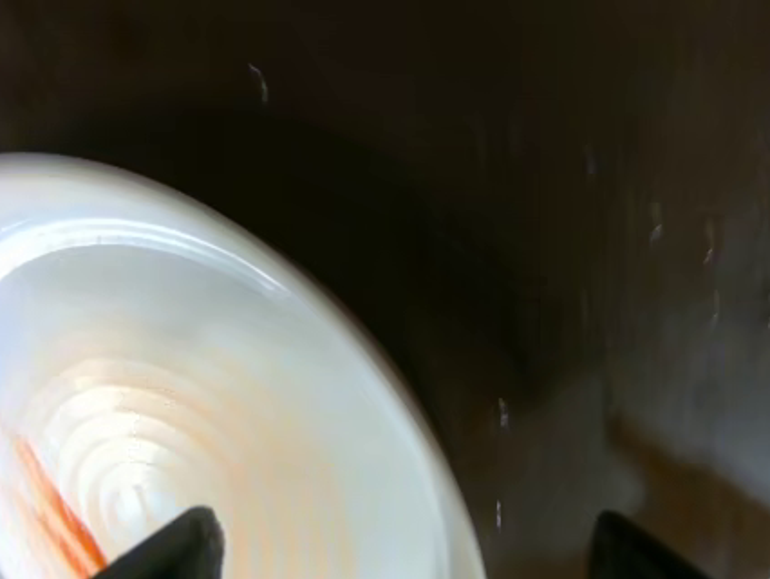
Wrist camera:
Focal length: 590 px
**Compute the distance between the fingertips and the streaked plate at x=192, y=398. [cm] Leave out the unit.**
7.0

